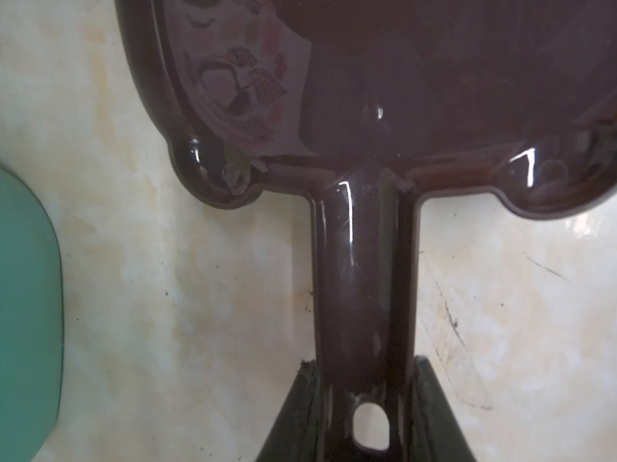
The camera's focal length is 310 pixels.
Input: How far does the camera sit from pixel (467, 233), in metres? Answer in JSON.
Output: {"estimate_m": 0.105}
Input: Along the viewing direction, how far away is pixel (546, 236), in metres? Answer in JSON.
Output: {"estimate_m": 0.095}
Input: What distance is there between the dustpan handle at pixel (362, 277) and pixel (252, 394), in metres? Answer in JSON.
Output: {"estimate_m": 0.109}
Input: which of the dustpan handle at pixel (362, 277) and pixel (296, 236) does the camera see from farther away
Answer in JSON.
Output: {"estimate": "pixel (296, 236)"}
